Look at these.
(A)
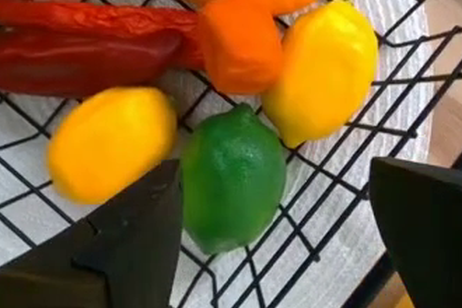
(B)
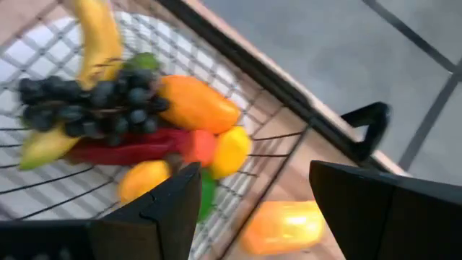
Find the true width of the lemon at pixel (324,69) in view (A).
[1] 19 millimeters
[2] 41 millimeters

[2]

